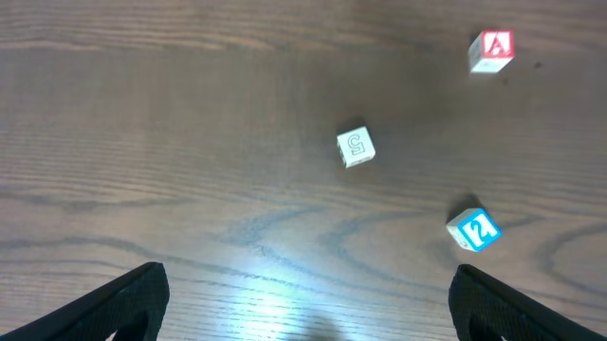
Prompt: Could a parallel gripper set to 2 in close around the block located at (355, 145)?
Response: yes

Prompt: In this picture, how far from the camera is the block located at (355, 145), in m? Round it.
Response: approximately 0.30 m

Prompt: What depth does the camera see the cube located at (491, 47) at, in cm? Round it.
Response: approximately 30 cm

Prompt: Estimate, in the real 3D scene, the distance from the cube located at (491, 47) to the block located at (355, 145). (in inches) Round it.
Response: approximately 7 in

